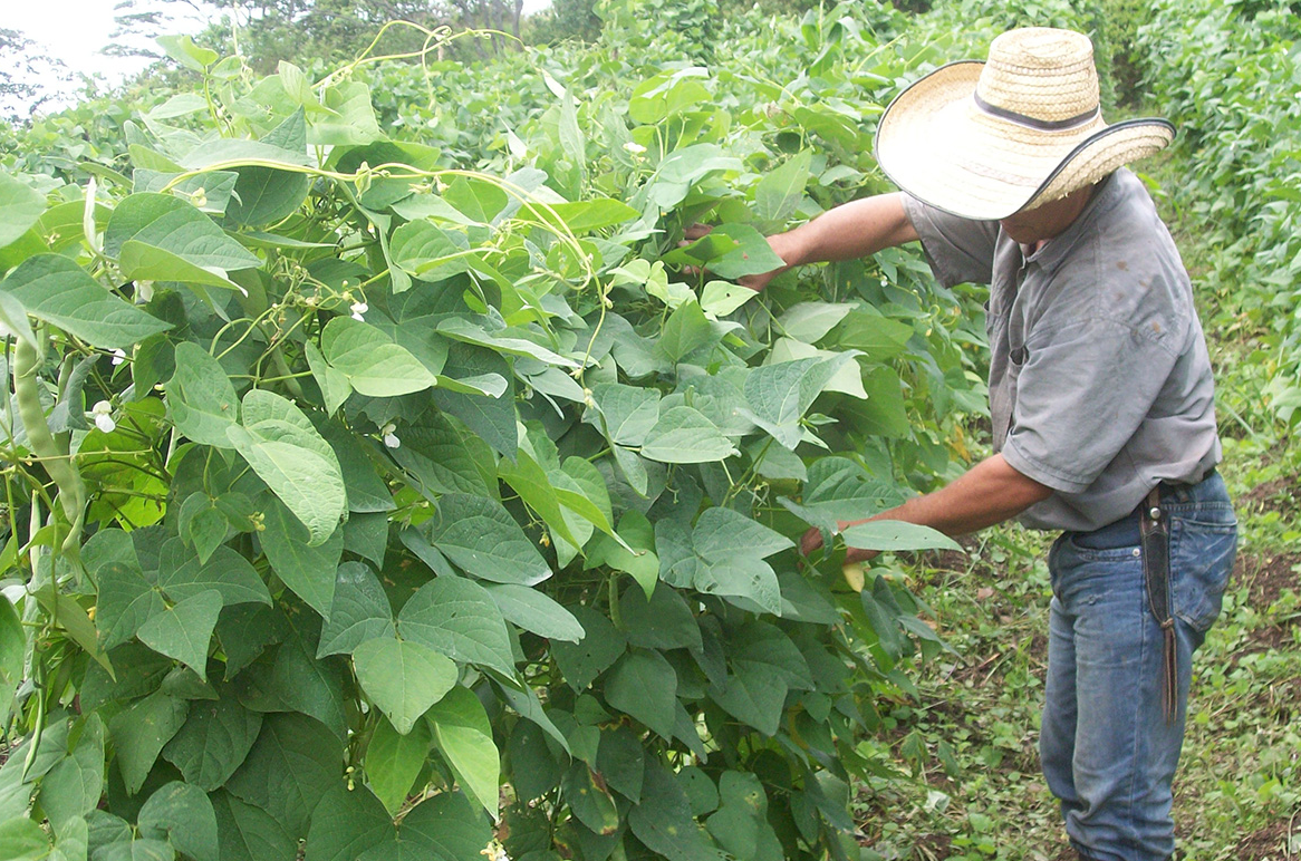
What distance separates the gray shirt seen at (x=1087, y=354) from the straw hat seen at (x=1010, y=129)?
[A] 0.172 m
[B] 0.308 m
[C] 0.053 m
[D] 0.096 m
[B] 0.308 m

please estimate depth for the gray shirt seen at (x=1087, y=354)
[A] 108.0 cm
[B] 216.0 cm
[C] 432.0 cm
[B] 216.0 cm

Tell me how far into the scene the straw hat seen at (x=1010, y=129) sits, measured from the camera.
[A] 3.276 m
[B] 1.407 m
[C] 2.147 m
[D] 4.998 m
[C] 2.147 m

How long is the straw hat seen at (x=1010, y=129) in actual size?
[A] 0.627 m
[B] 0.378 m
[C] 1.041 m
[B] 0.378 m

